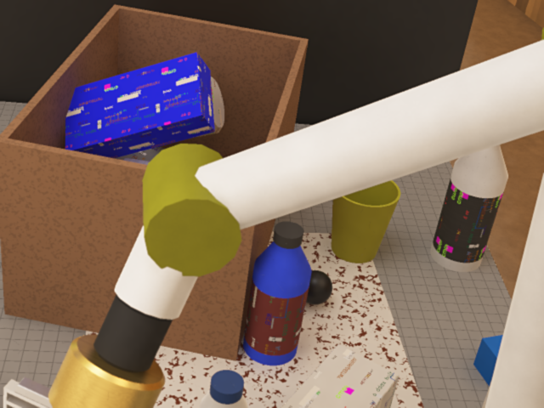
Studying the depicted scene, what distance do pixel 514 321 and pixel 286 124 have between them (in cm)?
51.5

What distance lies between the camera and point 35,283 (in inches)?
37.06

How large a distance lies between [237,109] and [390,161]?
0.72 meters

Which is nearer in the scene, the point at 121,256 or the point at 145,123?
the point at 121,256

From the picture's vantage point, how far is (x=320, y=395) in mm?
826

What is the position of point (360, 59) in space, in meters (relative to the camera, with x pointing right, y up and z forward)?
(0.138, 0.224, 1.377)

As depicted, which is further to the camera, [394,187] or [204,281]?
[394,187]

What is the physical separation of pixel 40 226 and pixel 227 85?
0.39m

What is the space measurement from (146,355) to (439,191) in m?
0.80

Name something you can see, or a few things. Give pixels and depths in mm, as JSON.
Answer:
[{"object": "cup", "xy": [362, 221], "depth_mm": 1082}, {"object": "ball", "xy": [319, 288], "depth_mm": 1025}]

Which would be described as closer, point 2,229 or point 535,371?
point 535,371

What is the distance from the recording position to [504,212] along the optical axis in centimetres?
302.7

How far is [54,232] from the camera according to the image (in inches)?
35.43

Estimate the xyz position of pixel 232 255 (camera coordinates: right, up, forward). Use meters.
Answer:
(-0.025, -0.033, 0.568)

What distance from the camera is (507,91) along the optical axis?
1.549 feet

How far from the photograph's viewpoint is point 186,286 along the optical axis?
57.9 cm

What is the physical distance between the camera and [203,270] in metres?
0.57

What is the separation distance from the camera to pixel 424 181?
1324 millimetres
